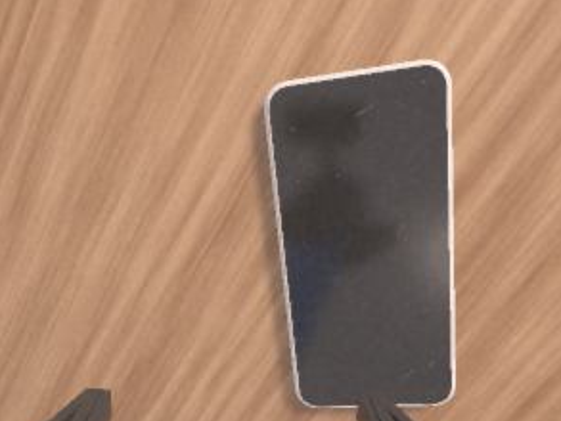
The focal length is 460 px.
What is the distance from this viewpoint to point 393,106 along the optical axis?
7.00 inches

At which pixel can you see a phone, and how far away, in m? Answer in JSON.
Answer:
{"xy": [366, 232], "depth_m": 0.186}

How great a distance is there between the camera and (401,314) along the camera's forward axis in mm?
191

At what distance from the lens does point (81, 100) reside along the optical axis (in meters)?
0.194

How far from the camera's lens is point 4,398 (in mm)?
224

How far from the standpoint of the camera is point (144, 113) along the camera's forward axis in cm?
19.3

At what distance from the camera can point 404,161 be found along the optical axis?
181 mm

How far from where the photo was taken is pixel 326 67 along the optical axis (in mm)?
185

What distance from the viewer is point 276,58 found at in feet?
0.610
